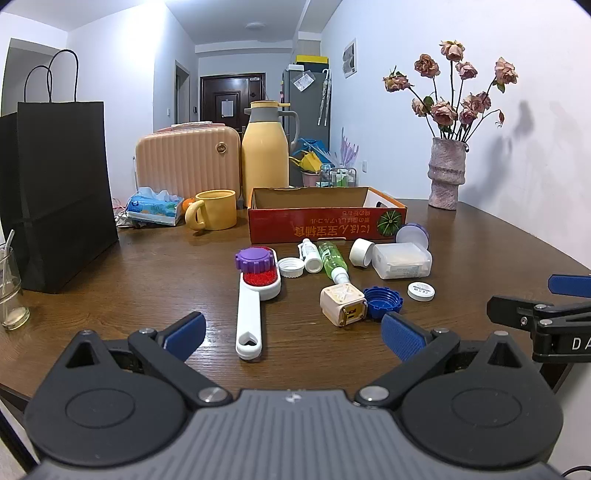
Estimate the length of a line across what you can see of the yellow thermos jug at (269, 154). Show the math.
Physical size ≈ 13.8 cm
Edges: (241, 152), (289, 156)
Size in pixels = √((289 − 241)² + (156 − 152)²) = 48 px
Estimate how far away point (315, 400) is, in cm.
5.7
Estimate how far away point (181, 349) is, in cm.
11.0
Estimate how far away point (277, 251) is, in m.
0.51
